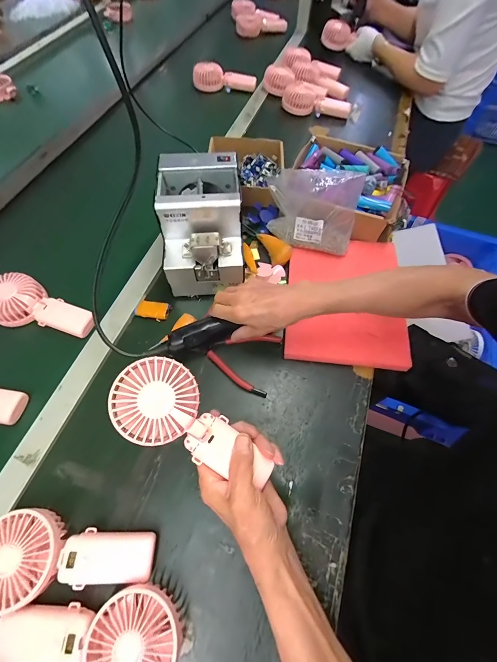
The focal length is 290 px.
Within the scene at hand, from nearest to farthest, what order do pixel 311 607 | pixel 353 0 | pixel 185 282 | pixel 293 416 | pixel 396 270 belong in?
pixel 311 607
pixel 396 270
pixel 293 416
pixel 185 282
pixel 353 0

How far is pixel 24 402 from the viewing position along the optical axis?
0.420 m

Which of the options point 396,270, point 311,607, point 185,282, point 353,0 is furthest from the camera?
point 353,0

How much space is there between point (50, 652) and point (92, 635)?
43 mm

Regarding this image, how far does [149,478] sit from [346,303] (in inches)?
13.66

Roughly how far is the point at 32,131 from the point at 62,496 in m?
0.997

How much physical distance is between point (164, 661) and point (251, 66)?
1604 millimetres

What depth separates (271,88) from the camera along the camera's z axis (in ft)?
2.590

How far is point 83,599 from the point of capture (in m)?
0.308

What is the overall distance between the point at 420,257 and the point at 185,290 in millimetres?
703

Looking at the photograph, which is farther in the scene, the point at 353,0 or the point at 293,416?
the point at 353,0

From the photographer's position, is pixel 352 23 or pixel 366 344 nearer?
pixel 366 344

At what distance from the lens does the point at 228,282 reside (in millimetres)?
486

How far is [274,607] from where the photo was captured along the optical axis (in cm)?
26.7

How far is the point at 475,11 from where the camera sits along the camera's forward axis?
63.8 centimetres

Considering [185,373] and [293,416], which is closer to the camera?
[185,373]

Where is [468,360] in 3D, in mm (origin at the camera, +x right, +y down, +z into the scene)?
(442, 59, 589)

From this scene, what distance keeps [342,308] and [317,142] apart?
434mm

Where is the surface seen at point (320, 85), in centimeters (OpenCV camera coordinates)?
(19.6, -67.3, 80.2)

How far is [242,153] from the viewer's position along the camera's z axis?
0.660 meters

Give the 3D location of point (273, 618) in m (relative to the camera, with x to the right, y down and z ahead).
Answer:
(0.022, 0.261, 0.265)

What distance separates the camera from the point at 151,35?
1.290 metres

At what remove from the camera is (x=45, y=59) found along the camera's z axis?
2.623 feet
